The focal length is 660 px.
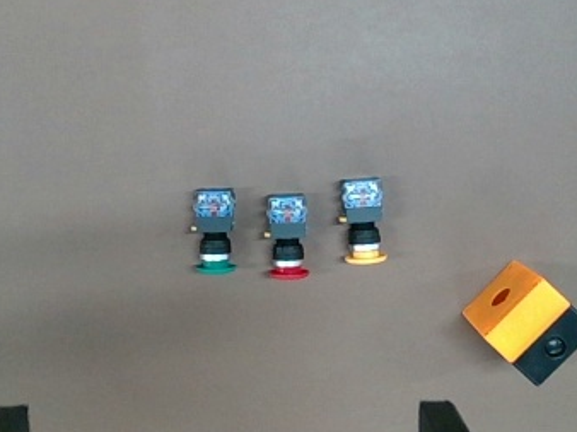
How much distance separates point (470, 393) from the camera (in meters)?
0.666

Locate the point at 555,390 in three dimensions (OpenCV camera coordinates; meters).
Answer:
(0.262, 0.170, 0.666)

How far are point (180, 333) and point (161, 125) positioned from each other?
20.4cm

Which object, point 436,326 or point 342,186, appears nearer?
point 342,186

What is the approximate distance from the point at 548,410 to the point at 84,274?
47.6 centimetres

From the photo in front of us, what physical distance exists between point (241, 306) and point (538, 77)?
1.163 feet

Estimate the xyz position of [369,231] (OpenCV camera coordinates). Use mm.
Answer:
(74, 13, 612)

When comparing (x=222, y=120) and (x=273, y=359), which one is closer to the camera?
(x=222, y=120)

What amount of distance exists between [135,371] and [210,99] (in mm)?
278

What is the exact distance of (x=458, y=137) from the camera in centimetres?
62.3

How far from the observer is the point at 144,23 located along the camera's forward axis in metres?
0.602

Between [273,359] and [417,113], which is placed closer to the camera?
[417,113]

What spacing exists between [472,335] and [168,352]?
29.8 cm

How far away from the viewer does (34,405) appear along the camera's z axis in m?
0.665

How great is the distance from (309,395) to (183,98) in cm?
31.6

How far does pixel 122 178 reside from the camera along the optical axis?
24.69 inches

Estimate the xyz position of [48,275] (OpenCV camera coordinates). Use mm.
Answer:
(-235, 58, 643)

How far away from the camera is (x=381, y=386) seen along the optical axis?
664mm

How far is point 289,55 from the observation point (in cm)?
60.8

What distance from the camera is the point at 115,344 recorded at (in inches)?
25.79

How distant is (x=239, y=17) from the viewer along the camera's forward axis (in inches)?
23.69
